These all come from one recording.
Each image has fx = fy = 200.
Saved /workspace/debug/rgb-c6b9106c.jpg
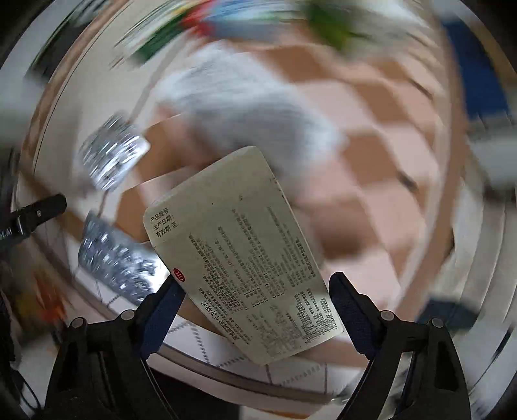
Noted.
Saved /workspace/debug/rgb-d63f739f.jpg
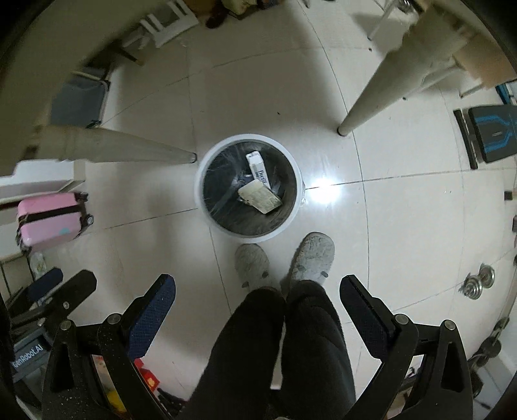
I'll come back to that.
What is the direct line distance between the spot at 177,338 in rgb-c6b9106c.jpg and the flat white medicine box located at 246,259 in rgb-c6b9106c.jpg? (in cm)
15.1 centimetres
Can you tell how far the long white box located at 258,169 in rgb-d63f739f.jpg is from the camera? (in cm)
47.9 centimetres
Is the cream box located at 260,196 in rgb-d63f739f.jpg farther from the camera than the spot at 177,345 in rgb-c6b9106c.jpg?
yes
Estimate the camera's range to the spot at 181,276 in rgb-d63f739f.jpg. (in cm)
78.5 centimetres
